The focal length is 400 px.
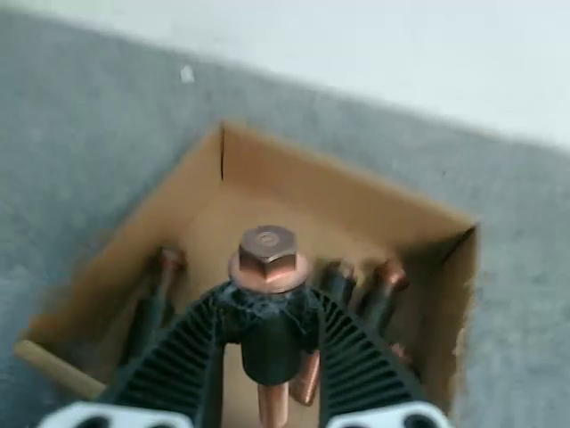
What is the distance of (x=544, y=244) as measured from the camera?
0.28 metres

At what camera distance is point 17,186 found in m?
0.25

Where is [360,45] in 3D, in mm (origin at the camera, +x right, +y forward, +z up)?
(53, 327, 136)

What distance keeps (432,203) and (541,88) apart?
0.18 meters

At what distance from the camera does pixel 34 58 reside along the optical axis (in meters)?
0.34

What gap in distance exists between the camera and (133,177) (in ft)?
0.89

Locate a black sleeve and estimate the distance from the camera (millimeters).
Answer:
(269, 338), 108 millimeters

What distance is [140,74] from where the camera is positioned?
0.35m

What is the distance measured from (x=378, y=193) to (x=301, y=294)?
129mm

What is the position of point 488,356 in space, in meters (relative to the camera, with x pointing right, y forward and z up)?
(0.108, 0.225, -0.079)

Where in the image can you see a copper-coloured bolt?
(265, 254)

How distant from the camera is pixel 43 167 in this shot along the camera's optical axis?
267 millimetres

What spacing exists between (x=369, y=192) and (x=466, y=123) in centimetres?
18.2

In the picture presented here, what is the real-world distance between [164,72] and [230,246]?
194 millimetres

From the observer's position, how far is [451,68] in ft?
1.06

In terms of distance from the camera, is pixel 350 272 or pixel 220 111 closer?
pixel 350 272

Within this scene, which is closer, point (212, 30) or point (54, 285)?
point (54, 285)

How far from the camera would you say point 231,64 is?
36.8 cm

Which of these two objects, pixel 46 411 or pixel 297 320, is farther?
pixel 46 411
